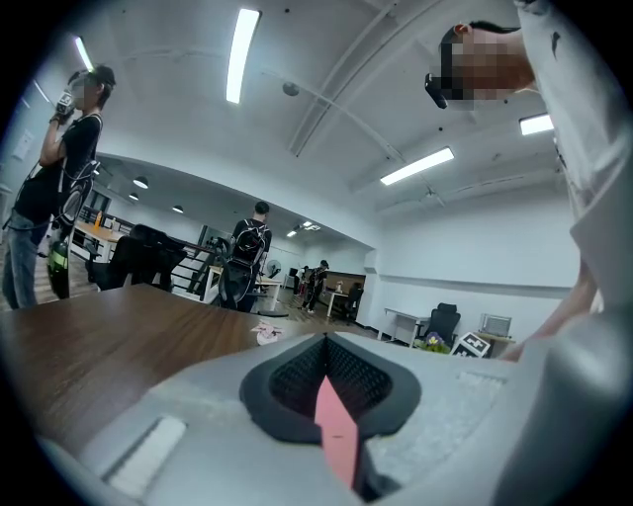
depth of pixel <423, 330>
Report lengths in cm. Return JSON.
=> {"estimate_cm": 223.8}
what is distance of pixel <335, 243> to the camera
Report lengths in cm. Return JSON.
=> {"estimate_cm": 553.0}
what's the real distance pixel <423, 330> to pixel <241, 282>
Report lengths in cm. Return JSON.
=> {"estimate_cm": 305.3}
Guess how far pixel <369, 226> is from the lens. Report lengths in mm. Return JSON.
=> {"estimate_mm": 3621}
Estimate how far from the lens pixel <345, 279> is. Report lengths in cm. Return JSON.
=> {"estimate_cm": 459.8}
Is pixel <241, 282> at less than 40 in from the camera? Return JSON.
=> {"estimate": false}
